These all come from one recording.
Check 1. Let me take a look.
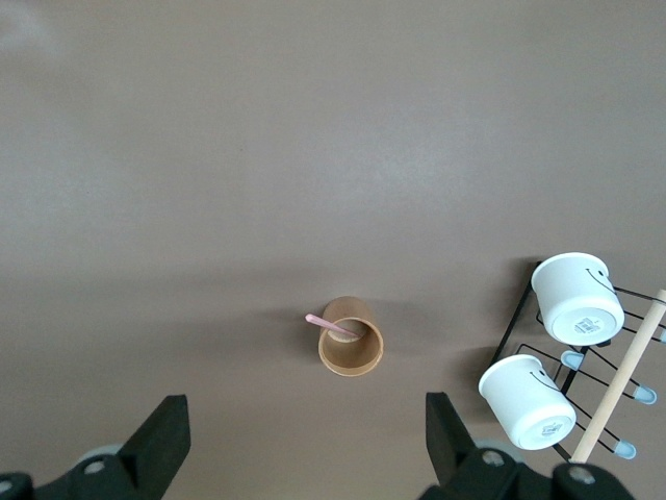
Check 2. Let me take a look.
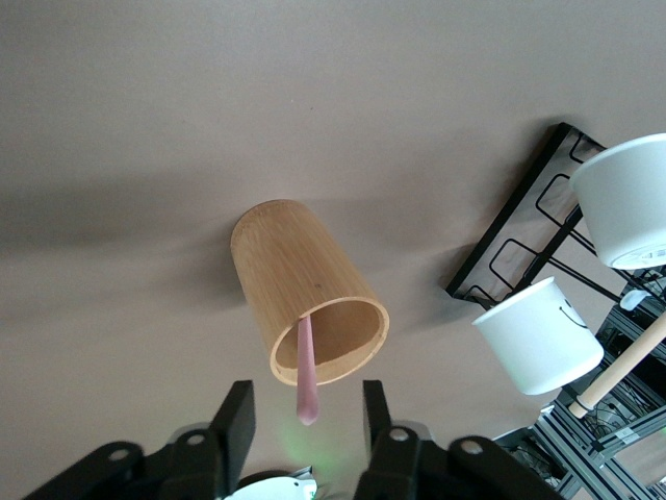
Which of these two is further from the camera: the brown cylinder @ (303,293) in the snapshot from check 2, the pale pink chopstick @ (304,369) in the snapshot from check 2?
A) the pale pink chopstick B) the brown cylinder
B
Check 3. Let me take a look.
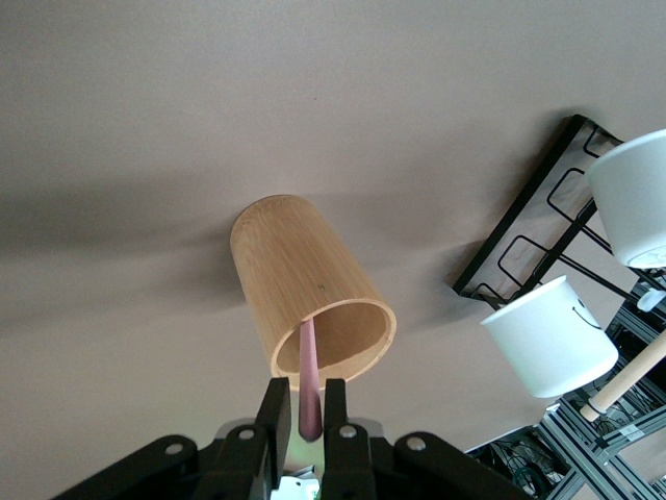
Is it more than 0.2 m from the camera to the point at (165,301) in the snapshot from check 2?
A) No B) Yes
B
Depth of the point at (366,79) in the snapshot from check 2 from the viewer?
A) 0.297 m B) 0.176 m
A
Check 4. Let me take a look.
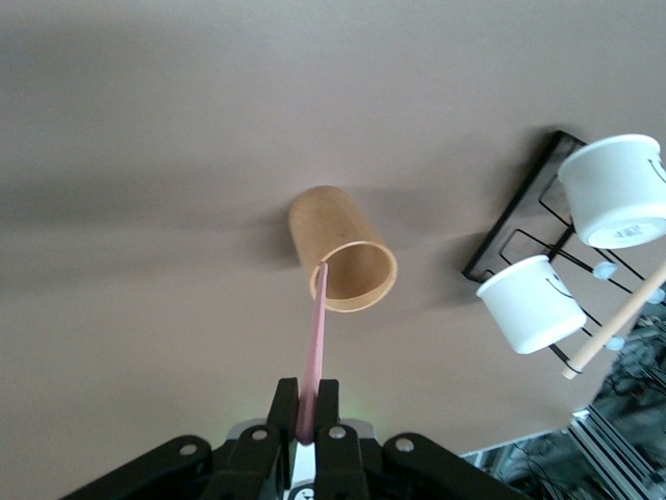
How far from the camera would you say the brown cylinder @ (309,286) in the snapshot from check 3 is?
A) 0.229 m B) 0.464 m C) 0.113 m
A
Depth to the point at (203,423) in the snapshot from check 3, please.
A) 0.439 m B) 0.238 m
A
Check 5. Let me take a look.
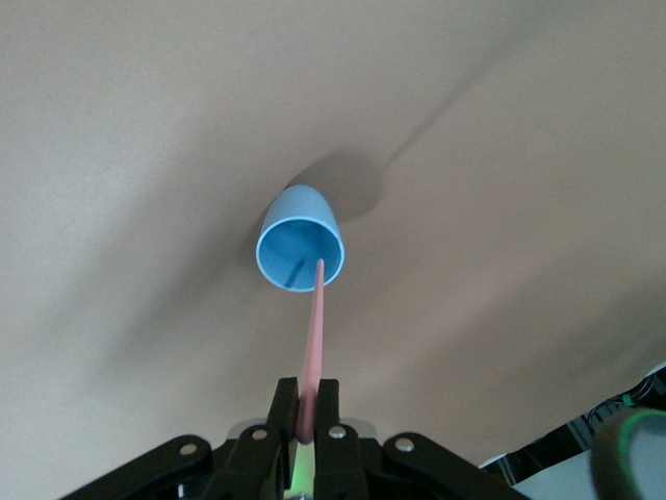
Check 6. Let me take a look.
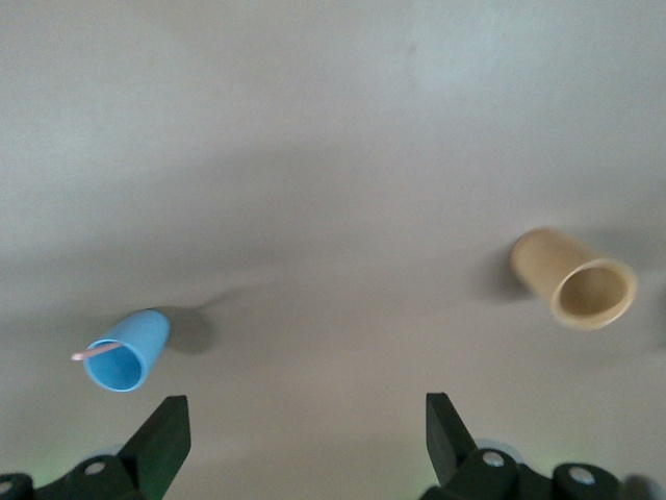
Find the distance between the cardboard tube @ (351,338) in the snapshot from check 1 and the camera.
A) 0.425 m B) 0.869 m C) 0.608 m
C
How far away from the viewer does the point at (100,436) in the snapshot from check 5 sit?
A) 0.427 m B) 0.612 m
B
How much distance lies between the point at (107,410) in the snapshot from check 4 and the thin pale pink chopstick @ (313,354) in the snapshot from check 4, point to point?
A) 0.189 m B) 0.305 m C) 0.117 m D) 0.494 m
D
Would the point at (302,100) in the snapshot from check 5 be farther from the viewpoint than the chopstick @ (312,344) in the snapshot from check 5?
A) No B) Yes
B
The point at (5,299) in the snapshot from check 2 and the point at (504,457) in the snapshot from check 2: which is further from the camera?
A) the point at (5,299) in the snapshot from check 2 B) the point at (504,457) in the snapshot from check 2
A
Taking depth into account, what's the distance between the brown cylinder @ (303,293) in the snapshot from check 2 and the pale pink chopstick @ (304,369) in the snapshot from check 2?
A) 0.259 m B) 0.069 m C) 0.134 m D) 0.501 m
B
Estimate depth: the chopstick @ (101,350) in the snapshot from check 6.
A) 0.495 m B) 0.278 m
A
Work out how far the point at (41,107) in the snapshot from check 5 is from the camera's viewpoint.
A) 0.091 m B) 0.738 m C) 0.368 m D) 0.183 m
C
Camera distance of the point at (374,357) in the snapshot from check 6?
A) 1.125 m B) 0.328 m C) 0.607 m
C
